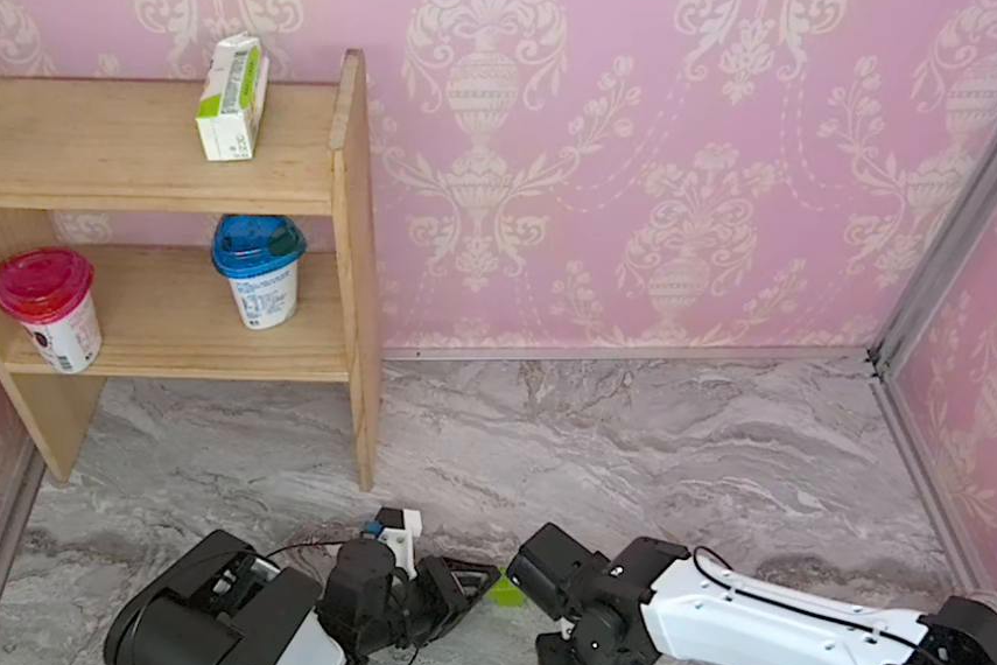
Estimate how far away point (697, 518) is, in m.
1.062
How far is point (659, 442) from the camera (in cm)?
113.3
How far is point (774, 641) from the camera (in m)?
0.541
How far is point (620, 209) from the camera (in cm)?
107.4
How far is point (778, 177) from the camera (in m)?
1.045
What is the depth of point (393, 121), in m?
0.987
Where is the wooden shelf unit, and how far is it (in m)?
(83, 231), 1.106 m
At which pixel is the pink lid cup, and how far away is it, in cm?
(49, 289), 84.2 cm
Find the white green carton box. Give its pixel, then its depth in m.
(227, 110), 0.763 m
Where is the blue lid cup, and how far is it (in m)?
(258, 253), 0.889 m
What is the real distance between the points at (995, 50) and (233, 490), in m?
0.984
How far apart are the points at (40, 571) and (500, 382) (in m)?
0.631
